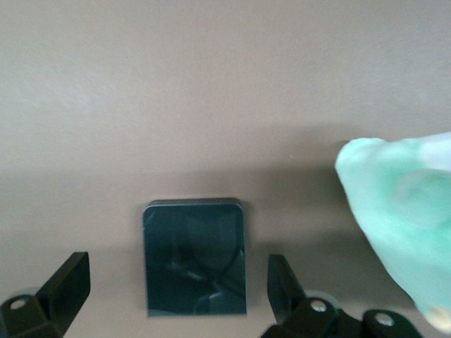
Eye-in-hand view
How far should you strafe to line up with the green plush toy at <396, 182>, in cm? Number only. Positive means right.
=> 10.3
